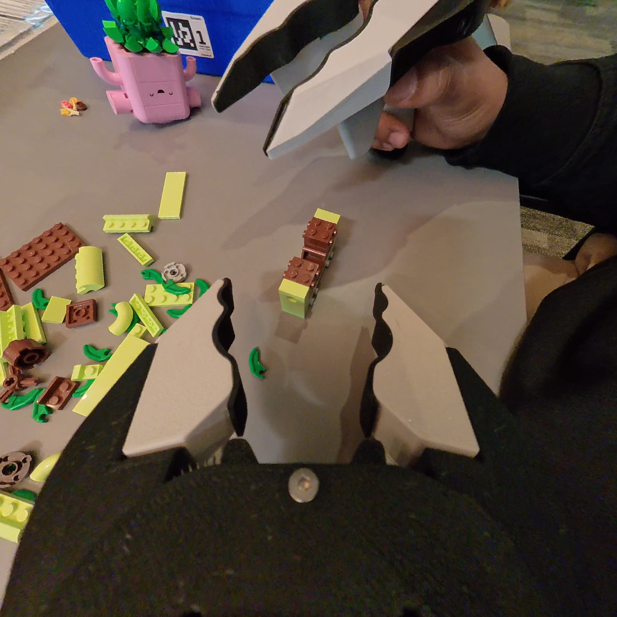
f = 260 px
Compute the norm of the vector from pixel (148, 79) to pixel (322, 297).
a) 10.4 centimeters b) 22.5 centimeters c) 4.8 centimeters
b) 22.5 centimeters
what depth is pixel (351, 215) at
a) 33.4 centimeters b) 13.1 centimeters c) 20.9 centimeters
c) 20.9 centimeters
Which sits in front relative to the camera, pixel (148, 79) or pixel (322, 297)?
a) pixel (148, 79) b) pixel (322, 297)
b) pixel (322, 297)
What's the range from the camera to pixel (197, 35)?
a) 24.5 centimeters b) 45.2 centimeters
a) 24.5 centimeters
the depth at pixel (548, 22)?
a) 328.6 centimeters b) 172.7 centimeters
b) 172.7 centimeters
